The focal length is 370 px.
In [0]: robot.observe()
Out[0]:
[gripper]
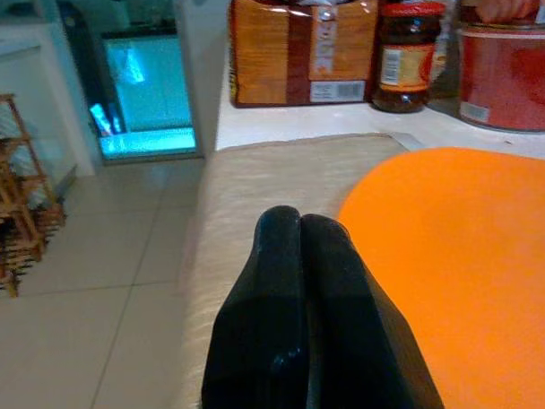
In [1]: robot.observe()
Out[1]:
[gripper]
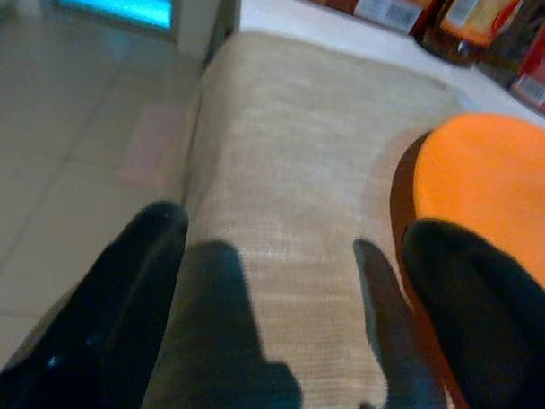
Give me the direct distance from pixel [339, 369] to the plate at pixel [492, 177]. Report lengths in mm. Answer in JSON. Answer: {"answer_mm": 143}
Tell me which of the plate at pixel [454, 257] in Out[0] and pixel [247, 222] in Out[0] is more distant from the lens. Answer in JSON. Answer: {"answer": "pixel [247, 222] in Out[0]"}
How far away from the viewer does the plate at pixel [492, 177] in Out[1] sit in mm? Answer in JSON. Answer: {"answer_mm": 184}
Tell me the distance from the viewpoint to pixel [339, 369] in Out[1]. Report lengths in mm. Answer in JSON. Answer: {"answer_mm": 93}
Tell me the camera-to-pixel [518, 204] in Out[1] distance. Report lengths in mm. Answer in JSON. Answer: {"answer_mm": 175}
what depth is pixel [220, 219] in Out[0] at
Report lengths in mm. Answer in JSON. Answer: {"answer_mm": 229}
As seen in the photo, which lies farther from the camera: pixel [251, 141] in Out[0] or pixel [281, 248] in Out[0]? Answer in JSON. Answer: {"answer": "pixel [251, 141] in Out[0]"}
